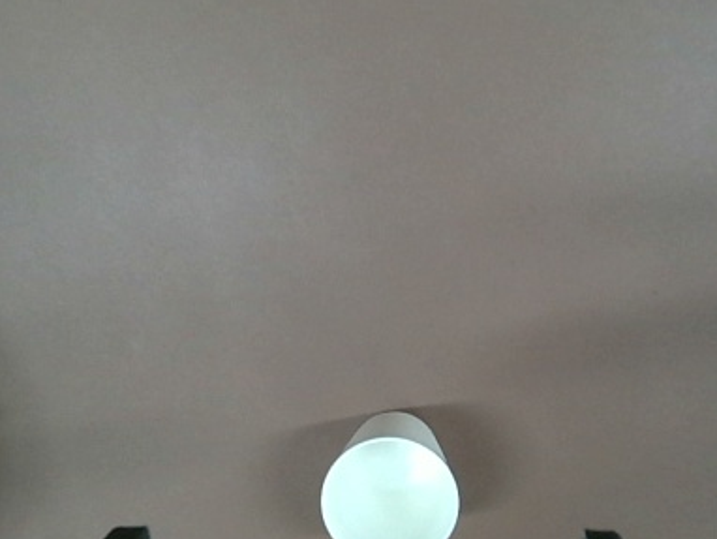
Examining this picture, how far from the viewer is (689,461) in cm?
46.6

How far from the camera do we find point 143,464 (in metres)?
0.50

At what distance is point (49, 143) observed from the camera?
479 millimetres

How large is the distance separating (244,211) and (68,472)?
21.8 centimetres

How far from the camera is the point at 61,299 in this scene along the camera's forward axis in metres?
0.49

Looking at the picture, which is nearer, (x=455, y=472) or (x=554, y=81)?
(x=554, y=81)

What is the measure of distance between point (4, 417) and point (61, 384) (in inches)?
1.85

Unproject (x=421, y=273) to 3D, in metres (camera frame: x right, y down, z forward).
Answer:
(0.041, 0.003, 0.468)

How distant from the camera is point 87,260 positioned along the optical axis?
19.13 inches

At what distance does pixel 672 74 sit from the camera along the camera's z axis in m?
0.44

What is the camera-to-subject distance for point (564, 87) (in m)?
0.45

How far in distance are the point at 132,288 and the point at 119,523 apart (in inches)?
6.46

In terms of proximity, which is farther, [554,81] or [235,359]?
[235,359]

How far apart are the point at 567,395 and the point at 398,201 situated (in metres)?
0.17

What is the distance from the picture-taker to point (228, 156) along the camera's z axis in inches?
18.51

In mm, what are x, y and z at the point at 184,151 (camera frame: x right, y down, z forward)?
(-109, -74, 472)

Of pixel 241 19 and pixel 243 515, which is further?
pixel 243 515

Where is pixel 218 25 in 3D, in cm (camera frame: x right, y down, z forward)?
(-8.5, -15.1, 46.1)

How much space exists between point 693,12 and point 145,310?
1.293 feet

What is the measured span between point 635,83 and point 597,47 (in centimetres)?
3.2

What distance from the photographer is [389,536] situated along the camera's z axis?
1.308 feet
